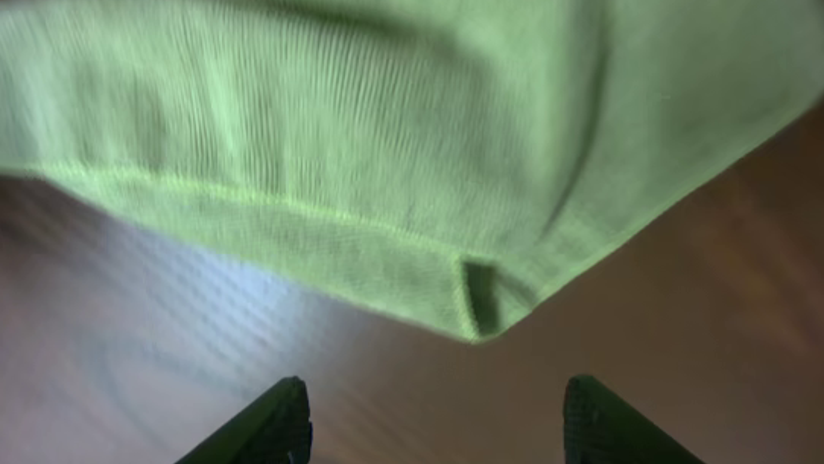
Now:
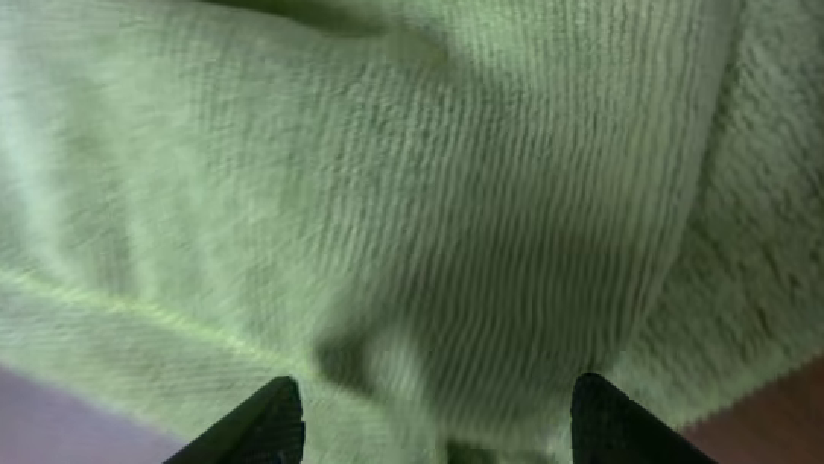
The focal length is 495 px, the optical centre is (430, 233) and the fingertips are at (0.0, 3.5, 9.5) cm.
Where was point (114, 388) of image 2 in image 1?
[266, 252]
